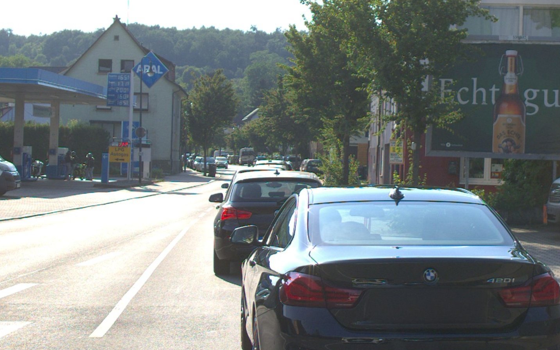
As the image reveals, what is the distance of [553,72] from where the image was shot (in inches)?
1219

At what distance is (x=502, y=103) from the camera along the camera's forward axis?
31.1 metres

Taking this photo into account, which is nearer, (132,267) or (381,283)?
(381,283)

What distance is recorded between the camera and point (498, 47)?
31051mm

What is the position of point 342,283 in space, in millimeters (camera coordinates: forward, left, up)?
(6885, -321, -557)

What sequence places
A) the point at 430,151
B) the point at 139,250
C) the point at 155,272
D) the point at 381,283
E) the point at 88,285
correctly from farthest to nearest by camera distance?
1. the point at 430,151
2. the point at 139,250
3. the point at 155,272
4. the point at 88,285
5. the point at 381,283

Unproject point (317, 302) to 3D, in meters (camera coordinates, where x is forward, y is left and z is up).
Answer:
(7.01, -0.20, -0.67)

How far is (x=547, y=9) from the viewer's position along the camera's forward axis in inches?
1464

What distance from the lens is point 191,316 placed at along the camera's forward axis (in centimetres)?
1346

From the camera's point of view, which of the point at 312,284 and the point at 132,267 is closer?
the point at 312,284

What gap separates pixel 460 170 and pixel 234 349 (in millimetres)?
26731

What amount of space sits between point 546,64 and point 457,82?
6.76ft

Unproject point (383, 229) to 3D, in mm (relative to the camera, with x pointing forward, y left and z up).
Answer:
(9600, -738, -389)

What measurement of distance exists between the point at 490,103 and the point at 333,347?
24838 millimetres

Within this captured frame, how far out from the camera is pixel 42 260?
20856 millimetres

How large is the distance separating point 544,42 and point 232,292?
17.0 meters

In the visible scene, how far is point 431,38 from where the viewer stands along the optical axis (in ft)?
92.0

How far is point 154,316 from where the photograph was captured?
44.7 feet

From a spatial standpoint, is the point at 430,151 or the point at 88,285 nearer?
the point at 88,285

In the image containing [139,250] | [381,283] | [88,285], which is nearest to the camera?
[381,283]

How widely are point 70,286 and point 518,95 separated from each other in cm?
1684

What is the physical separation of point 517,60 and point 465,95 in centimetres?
141

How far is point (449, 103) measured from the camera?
3109 cm
